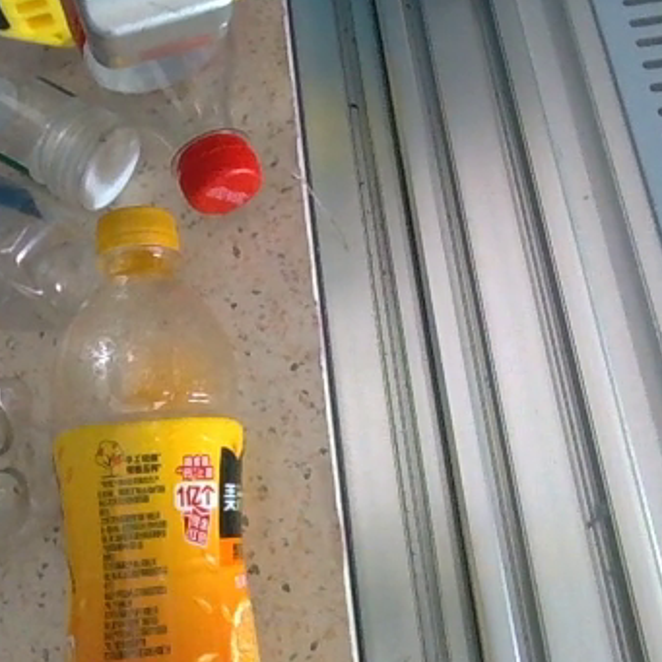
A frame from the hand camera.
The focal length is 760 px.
how far forward along the gripper's pointing direction is the yellow cap at [123, 228] relative to the finger tips
(in inches)
6.8 inches
In which lateral direction, left or right, does the yellow cap at [123, 228] sit relative to the gripper?
left
